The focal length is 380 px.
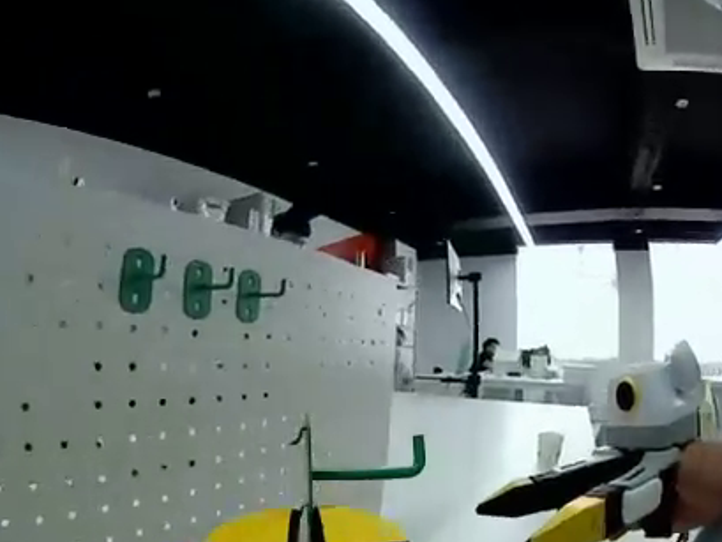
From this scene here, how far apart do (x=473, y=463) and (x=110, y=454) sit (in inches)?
32.35

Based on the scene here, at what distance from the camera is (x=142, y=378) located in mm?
213

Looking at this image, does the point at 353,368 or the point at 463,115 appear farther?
the point at 463,115

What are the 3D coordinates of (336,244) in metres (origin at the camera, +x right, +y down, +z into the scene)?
(-0.293, -0.320, 4.508)

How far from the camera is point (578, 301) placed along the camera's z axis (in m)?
4.93

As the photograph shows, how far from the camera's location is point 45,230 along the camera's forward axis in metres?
0.17

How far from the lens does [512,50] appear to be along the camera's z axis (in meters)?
2.15

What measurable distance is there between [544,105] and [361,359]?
3157mm

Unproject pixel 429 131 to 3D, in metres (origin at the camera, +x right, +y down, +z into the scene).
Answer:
(0.635, -1.237, 3.119)

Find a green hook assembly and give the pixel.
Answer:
(373, 474)

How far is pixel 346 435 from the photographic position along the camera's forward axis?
0.41 m

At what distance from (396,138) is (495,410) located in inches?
95.99

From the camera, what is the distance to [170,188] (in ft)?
8.97

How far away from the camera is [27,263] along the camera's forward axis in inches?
6.08

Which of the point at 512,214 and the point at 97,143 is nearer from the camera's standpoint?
the point at 97,143

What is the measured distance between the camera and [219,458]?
0.26m

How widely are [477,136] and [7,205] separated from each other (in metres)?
2.99

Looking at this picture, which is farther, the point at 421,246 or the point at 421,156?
the point at 421,246
